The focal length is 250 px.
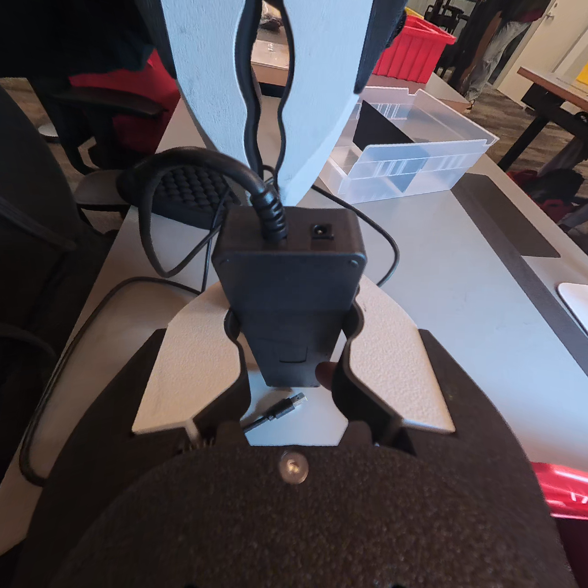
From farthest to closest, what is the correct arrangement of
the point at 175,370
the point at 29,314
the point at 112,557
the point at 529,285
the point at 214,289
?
1. the point at 529,285
2. the point at 29,314
3. the point at 214,289
4. the point at 175,370
5. the point at 112,557

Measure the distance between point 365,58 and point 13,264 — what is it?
0.286 m

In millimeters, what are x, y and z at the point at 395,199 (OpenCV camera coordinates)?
(185, -172, 449)

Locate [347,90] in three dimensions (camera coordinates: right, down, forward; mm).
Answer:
(18, -68, 83)

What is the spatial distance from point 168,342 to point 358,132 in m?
0.577

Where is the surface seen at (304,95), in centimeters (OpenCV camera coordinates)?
(0.4, -6.8, 8.4)

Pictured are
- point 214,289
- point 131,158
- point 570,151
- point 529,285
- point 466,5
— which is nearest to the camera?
point 214,289

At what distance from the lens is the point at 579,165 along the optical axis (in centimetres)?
262.1

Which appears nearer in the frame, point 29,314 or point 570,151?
point 29,314

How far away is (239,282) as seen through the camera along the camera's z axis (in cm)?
8.2

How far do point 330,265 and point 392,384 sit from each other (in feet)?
0.127

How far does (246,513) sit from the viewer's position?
0.043 metres

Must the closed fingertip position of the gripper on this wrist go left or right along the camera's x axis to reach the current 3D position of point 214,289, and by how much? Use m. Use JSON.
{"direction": "left", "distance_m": 0.036}

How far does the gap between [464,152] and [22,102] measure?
265.9cm

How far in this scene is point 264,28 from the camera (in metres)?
0.810

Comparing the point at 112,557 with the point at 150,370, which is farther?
the point at 150,370

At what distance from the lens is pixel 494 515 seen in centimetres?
4.6

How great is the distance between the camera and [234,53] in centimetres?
7.9

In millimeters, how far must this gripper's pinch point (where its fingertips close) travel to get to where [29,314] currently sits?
230

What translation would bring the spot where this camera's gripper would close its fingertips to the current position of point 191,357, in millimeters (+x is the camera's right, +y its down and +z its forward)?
(-32, 29, -65)

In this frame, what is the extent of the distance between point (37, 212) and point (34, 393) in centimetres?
16.0

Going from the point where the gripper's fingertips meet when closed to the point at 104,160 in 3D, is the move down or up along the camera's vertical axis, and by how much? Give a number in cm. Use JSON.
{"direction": "up", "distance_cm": 39.7}

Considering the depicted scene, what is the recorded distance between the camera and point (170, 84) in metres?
0.594

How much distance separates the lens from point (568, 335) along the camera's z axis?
32.6 centimetres

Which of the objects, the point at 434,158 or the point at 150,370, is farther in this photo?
the point at 434,158

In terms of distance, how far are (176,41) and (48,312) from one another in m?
0.249

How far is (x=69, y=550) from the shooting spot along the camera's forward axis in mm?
42
